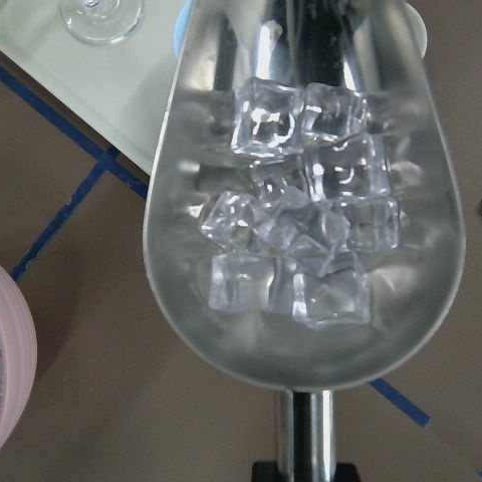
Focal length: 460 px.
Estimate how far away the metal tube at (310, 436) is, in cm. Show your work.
Actual size ≈ 1.4 cm
Endpoints: (278, 436), (333, 436)
Apparent size = 333 − 278 = 55 px
Distance = focal length × actual size / apparent size = 460 × 1.4 / 55 = 11.7 cm
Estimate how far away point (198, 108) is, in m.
0.18
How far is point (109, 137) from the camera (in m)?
0.36
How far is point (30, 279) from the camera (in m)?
0.37
